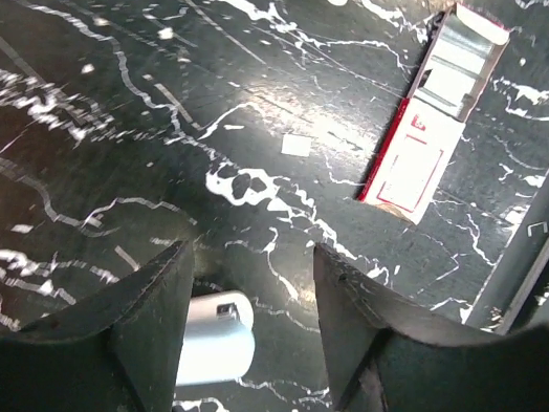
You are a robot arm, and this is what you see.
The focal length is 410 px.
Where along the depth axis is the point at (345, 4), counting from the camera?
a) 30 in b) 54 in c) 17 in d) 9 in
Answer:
d) 9 in
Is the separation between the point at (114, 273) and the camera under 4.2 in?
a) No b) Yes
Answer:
a) No
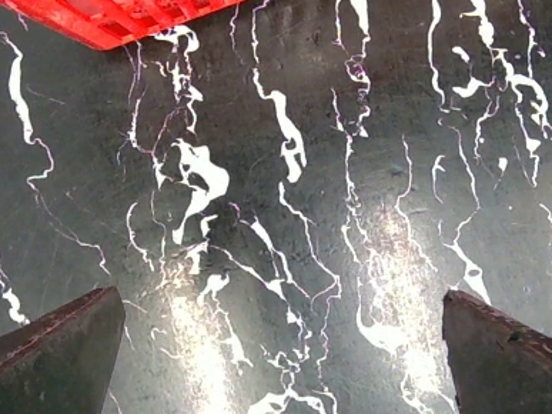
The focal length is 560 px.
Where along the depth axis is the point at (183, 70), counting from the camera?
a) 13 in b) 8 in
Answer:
a) 13 in
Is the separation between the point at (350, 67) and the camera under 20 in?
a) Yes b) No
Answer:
a) Yes
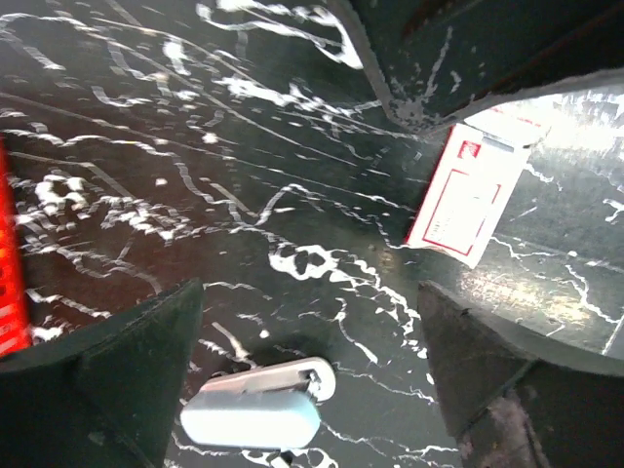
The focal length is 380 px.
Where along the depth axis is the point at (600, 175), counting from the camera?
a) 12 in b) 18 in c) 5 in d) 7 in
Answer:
d) 7 in
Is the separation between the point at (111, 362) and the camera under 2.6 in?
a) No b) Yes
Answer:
a) No
